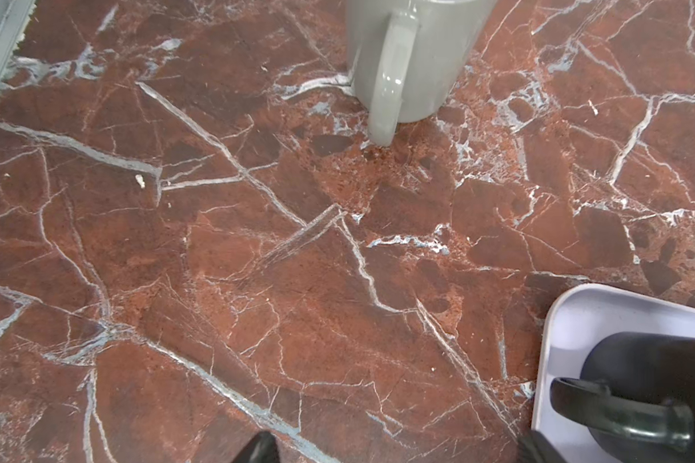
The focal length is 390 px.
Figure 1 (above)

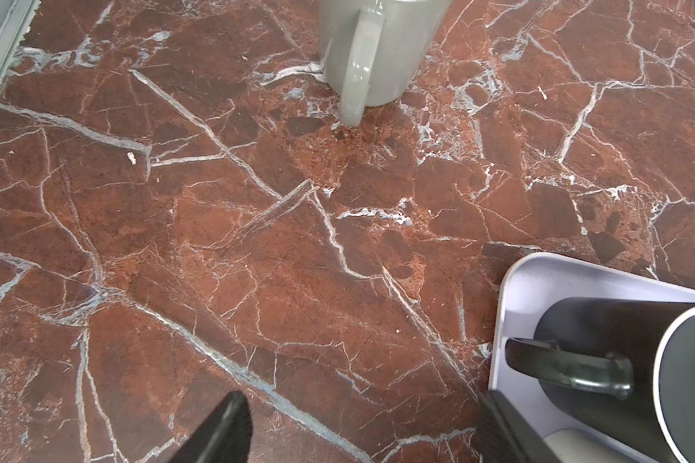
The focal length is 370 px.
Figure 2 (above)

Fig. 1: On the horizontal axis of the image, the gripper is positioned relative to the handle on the left.
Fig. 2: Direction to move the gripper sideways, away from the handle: left.
